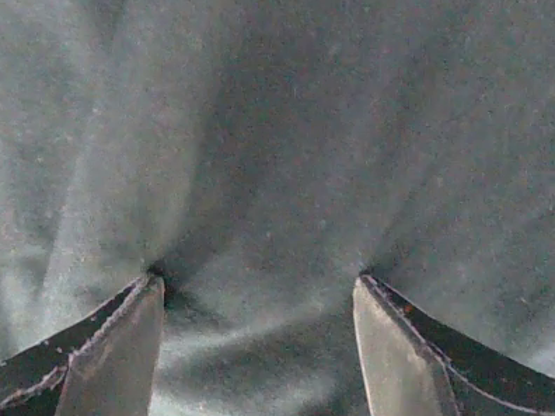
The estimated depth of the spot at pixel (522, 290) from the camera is 5 inches.
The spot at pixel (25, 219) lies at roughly 6 inches from the camera.
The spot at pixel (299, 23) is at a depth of 4 inches.
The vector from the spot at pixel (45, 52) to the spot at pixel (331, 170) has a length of 3 inches.
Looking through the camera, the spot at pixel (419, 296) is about 6 inches away.
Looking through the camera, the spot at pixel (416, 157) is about 5 inches away.
